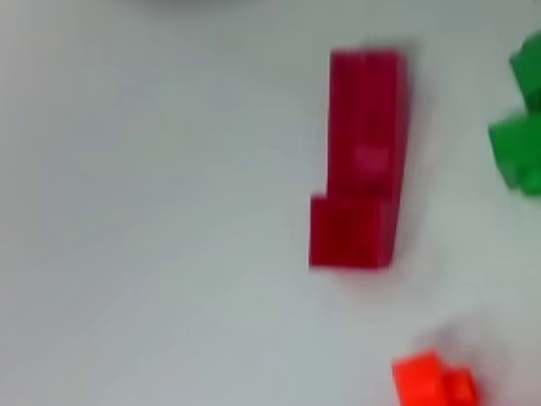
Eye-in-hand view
The camera is separated from the surface at [513, 197] by 25.1 centimeters.
The distance between the lens and the surface at [454, 122] is 26.2 centimeters.
The estimated depth of the surface at [0, 111] from the camera is 30.9 centimeters.
From where the picture was taken, the surface at [437, 140] is about 26.2 centimeters away.
Measured in 3D, the distance from the surface at [300, 256] to the surface at [98, 248] is 5.2 centimeters.
The camera sees the surface at [98, 248] at a depth of 28.6 centimeters.
The camera is separated from the surface at [300, 256] by 26.6 centimeters.
